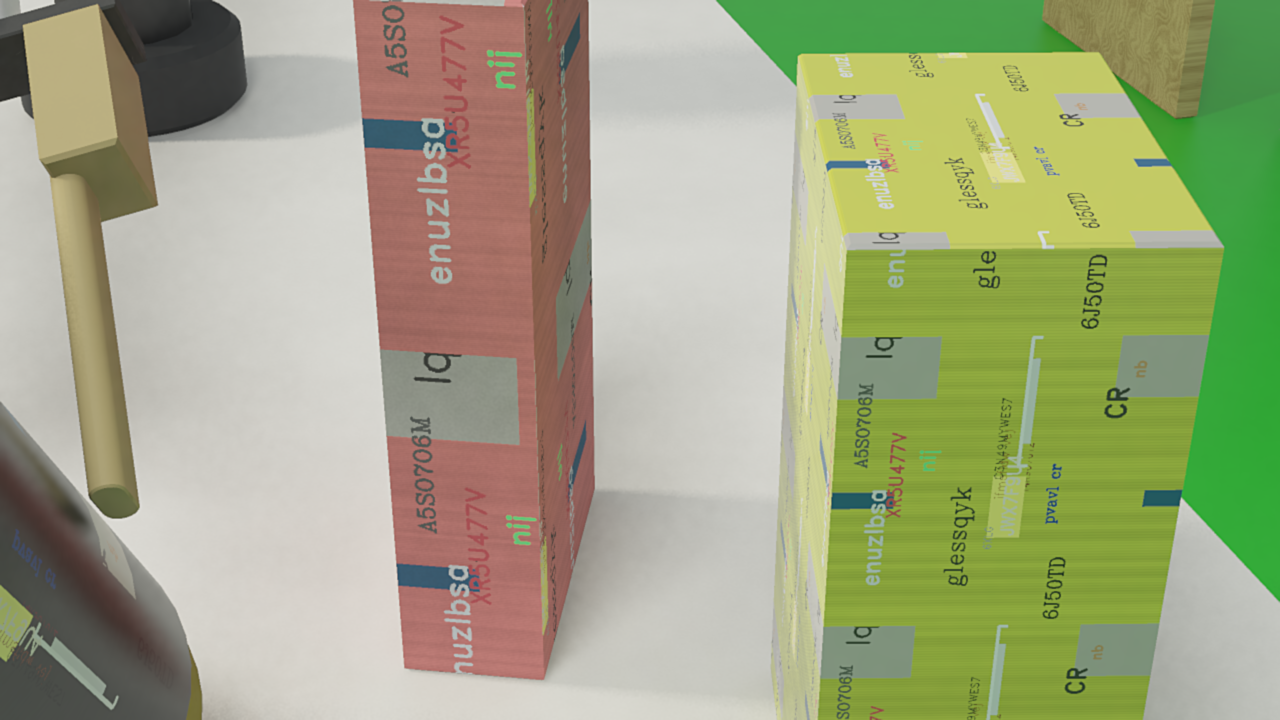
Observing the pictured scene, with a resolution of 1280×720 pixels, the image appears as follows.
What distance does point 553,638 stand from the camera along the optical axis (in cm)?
50.6

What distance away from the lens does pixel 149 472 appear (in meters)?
0.581

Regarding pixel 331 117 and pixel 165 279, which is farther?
pixel 331 117

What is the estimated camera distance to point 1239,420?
1858 mm

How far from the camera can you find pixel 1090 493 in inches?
14.09

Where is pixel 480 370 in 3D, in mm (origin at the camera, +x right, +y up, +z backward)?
(-38, -2, -449)

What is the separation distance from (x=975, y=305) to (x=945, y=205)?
0.067 ft

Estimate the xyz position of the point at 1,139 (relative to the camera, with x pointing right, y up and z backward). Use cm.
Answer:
(-27.1, 9.4, -80.4)

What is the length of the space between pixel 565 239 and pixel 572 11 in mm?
57

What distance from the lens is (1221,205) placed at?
228.9 cm

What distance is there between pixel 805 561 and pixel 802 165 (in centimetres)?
8.5

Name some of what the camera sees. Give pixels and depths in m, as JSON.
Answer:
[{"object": "box", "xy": [981, 390], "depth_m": 0.346}]

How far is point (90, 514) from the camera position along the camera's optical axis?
15.06 inches

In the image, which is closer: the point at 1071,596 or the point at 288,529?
the point at 1071,596

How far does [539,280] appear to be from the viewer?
44.6 cm

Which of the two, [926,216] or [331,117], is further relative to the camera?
[331,117]

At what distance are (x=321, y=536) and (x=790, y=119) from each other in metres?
0.352

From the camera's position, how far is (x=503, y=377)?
449 millimetres
